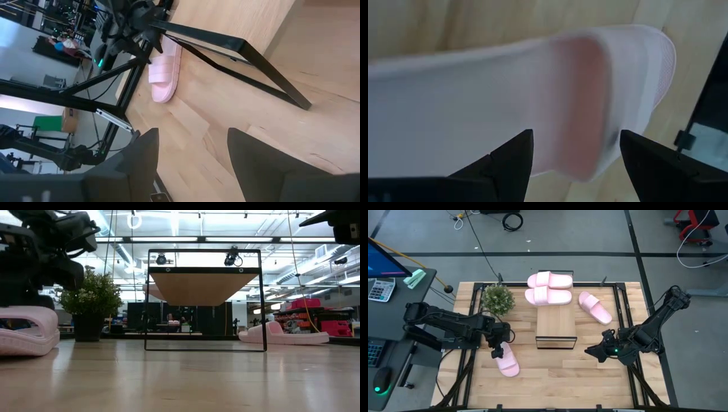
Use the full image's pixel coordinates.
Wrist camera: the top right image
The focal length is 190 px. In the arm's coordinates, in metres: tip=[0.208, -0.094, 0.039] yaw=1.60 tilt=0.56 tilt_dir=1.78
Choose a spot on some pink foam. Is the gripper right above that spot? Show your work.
Pink foam: pixel (546, 100)
Going straight down, the gripper lands at: (544, 120)
Error right in the picture: about 0.002 m
Error up in the picture: about 0.016 m
Picture right, in the arm's axes = (cos(yaw), sin(yaw)) = (cos(1.60), sin(1.60)) = (-0.029, 1.000)
Picture up, in the arm's axes = (-sin(yaw), cos(yaw)) = (-1.000, -0.029)
Move = error right * picture right + error up * picture up = 0.002 * (-0.029, 1.000) + 0.016 * (-1.000, -0.029) = (-0.016, 0.002) m
New position = tip + move = (0.208, -0.094) + (-0.016, 0.002) = (0.192, -0.092) m
Distance to move = sqrt((-0.016)^2 + 0.002^2) = 0.016 m
Lined up (within 0.02 m)? 0.016 < 0.02, so yes
